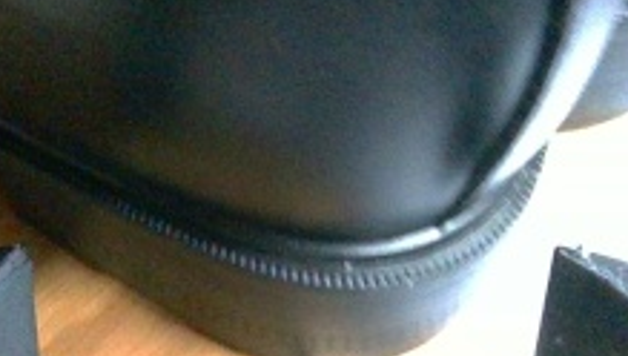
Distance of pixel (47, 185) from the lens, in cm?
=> about 8.8 centimetres
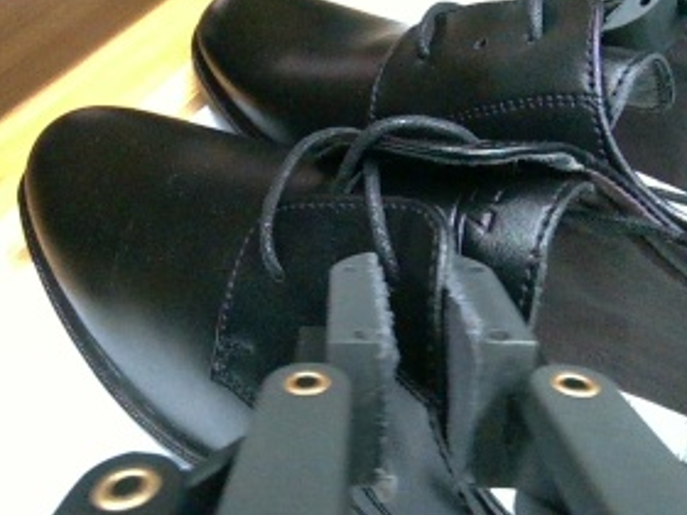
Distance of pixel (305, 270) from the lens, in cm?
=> about 11.5 centimetres
